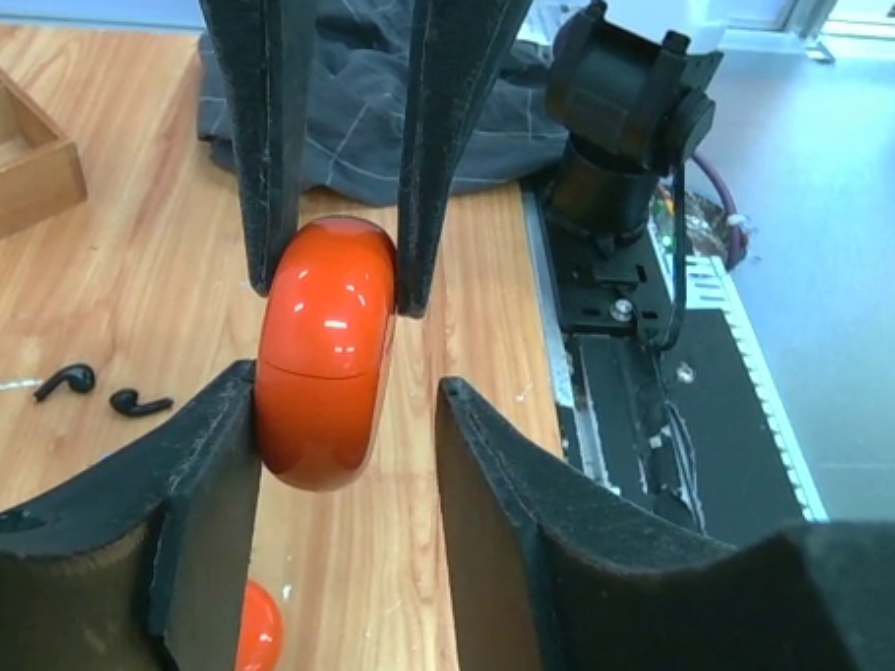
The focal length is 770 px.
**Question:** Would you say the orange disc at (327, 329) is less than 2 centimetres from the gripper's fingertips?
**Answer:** no

